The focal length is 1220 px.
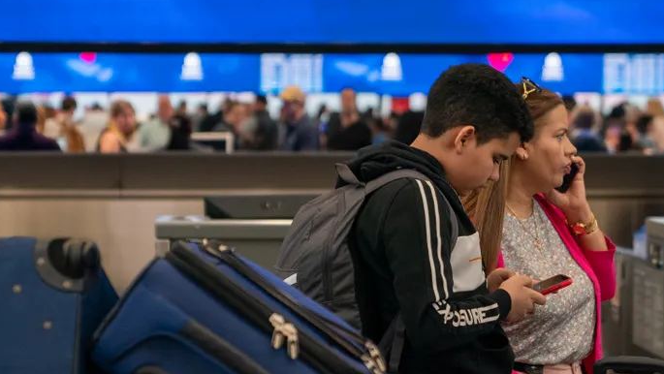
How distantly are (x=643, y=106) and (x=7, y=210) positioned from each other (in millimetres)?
23772

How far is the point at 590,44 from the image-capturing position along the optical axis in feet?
22.3

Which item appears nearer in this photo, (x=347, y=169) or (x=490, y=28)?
(x=347, y=169)

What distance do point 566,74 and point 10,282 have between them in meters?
5.54

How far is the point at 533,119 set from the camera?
3.44 m

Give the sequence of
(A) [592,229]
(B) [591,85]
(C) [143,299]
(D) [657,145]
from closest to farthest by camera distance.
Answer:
(C) [143,299]
(A) [592,229]
(B) [591,85]
(D) [657,145]

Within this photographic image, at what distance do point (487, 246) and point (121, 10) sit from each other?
3.85 meters

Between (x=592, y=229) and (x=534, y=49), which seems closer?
(x=592, y=229)

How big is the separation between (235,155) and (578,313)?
3460 millimetres

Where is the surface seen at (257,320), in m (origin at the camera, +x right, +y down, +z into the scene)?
(-0.13, 0.23, 2.09)

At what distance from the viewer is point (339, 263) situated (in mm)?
2770

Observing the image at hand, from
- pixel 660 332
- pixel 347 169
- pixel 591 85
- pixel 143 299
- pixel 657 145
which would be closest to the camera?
pixel 143 299

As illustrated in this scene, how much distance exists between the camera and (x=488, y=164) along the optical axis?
9.75ft

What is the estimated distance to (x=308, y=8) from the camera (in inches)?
266

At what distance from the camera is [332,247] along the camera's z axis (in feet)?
9.08

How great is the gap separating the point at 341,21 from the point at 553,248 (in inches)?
138

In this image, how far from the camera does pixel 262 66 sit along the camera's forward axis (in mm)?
7191

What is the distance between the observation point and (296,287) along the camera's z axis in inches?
110

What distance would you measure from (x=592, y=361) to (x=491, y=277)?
59cm

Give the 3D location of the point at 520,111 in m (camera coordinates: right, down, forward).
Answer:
(0.46, -0.18, 2.96)

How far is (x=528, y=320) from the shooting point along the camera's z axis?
3.37 m

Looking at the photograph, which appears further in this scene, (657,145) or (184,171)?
(657,145)

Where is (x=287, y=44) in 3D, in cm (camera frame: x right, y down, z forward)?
(-25, -80, 679)
